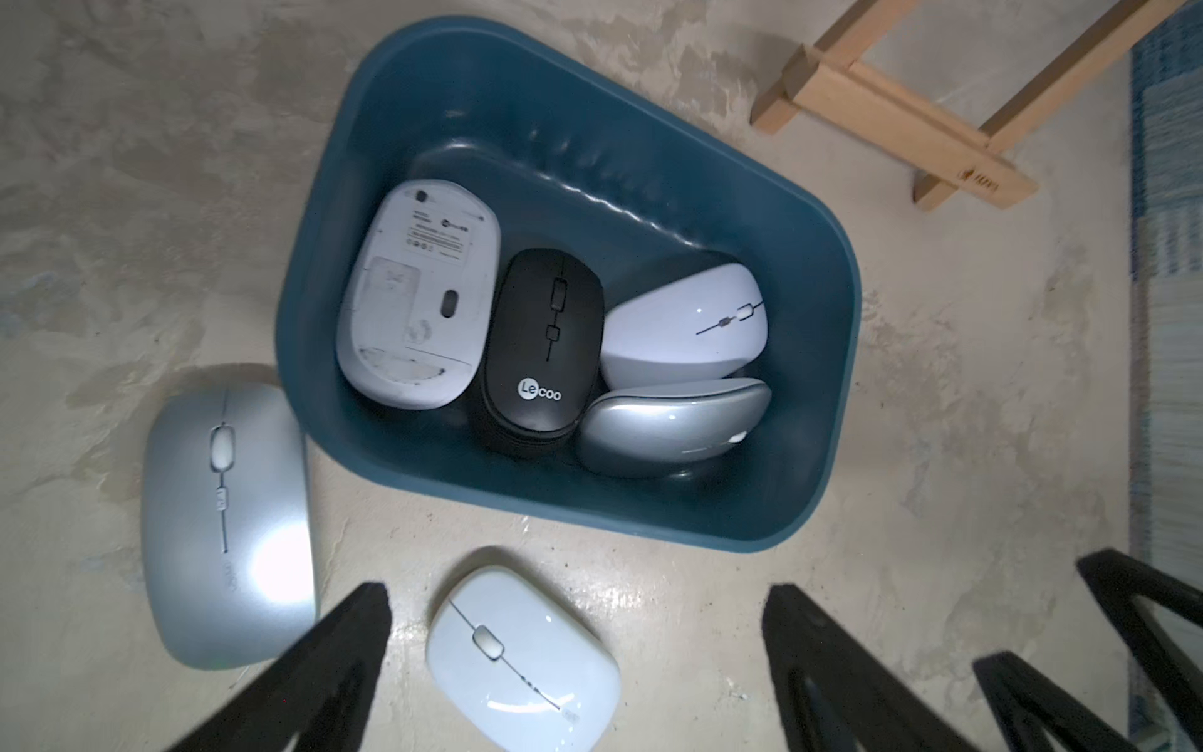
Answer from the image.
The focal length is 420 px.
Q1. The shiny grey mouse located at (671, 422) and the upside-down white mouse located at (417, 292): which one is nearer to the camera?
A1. upside-down white mouse

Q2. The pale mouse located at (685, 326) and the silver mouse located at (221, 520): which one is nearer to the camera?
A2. silver mouse

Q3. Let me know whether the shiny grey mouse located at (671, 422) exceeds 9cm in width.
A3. no

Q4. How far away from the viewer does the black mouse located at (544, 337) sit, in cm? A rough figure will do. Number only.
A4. 20

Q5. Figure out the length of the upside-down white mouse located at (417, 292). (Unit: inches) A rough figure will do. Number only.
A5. 4

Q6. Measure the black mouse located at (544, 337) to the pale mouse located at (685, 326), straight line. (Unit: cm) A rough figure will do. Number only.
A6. 8

